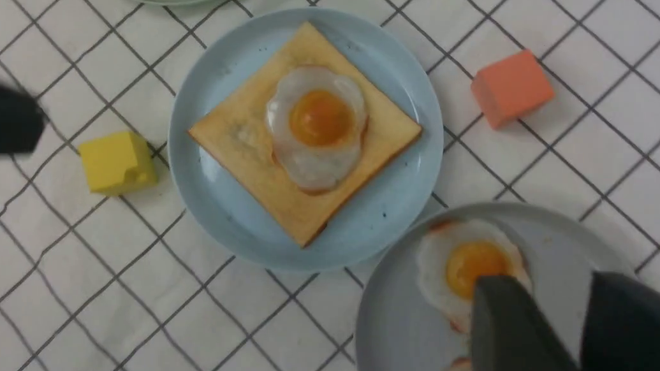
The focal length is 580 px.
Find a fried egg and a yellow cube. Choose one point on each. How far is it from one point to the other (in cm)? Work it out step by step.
Fried egg: pixel (317, 109), depth ≈ 38.2 cm
Yellow cube: pixel (116, 157), depth ≈ 38.3 cm
Offset across the image ≈ 13.6 cm
Depth offset = 38.3 - 38.2 = 0.1 cm
Total distance = sqrt(offset across the image^2 + depth offset^2) = sqrt(13.6^2 + 0.1^2) = 13.6 cm
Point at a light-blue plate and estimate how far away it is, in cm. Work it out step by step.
Position in the image: (368, 224)
Opposite edges: (199, 59), (413, 220)
Apparent size = sqrt((413 - 199)^2 + (220 - 59)^2) = 268 px
Real size ≈ 18.6 cm
Depth = focal length * real size / apparent size = 580 * 18.6 / 268 = 40.3 cm
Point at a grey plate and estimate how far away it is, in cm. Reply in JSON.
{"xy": [407, 344], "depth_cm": 38.3}
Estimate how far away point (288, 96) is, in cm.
38.7
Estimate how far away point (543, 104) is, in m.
0.38
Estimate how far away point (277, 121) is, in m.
0.39
